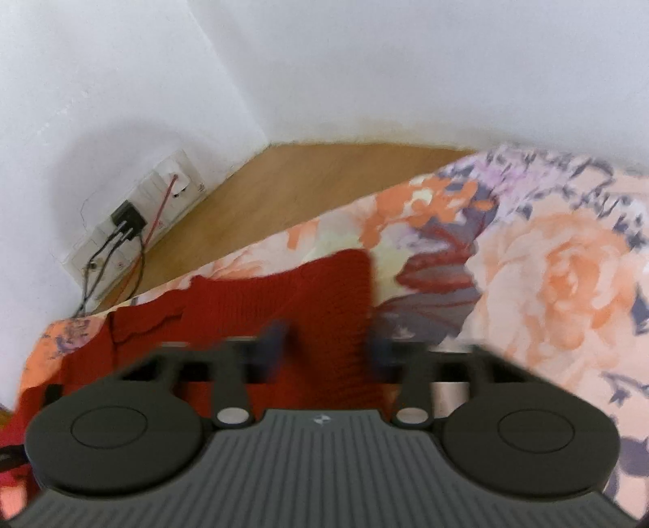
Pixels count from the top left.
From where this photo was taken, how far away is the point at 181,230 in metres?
Roughly 0.440 m.
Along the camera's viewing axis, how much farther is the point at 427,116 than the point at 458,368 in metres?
Roughly 0.223 m.
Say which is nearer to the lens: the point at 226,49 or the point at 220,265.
The point at 220,265.
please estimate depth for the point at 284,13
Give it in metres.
Roughly 0.291 m.
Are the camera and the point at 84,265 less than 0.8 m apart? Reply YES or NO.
YES.
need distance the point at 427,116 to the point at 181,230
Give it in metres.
Roughly 0.384 m.
